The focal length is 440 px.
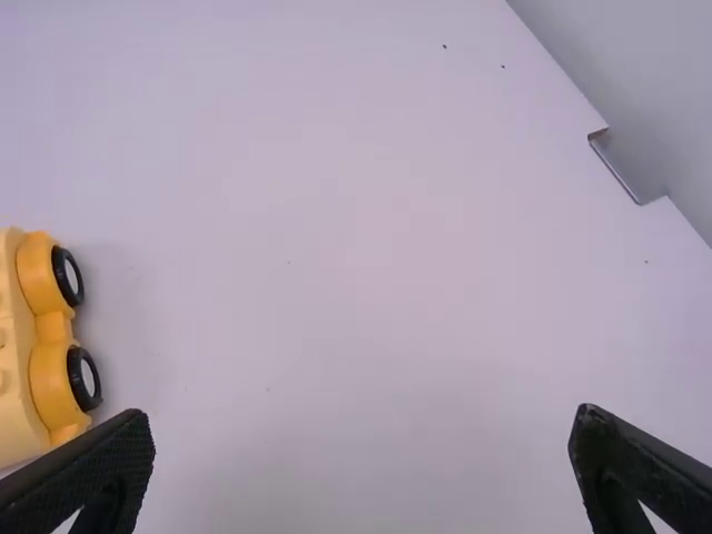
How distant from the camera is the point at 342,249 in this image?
0.802ft

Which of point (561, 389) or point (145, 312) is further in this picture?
point (561, 389)

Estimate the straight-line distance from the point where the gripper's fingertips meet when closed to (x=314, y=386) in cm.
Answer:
12.0

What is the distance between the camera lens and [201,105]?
0.266 meters

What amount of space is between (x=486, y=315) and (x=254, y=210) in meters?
0.143

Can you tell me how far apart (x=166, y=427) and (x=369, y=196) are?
0.163 m

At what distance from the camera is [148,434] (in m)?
0.095

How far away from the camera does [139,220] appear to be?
22.8cm

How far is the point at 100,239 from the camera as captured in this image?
0.220 meters

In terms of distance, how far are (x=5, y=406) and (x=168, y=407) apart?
0.196 ft

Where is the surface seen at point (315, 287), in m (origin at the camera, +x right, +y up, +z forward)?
(-0.022, -0.008, 0.232)

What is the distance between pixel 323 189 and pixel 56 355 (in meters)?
0.155

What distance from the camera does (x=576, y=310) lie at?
10.18 inches

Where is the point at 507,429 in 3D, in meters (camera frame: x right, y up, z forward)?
(0.076, -0.080, 0.221)

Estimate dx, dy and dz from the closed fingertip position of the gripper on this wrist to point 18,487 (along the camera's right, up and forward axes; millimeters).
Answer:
(-49, 4, -33)

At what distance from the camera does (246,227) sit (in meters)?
0.239

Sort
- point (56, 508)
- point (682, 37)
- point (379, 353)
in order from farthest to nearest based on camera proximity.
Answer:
point (682, 37), point (379, 353), point (56, 508)

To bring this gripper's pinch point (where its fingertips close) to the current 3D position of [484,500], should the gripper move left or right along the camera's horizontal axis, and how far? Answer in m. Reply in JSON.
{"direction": "right", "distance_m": 0.059}

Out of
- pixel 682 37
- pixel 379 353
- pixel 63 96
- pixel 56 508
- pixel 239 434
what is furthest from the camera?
pixel 682 37

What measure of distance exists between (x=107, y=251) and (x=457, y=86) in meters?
0.257

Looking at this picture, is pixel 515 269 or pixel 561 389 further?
pixel 515 269

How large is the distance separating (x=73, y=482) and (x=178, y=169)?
205 mm

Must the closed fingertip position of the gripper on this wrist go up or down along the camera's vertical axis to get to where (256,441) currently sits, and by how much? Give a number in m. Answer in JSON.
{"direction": "down", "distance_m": 0.042}

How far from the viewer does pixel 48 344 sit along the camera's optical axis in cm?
17.3

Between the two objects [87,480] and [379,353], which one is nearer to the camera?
[87,480]

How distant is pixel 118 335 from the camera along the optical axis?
0.203m

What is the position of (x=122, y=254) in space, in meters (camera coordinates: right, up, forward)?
(-0.119, 0.009, 0.219)
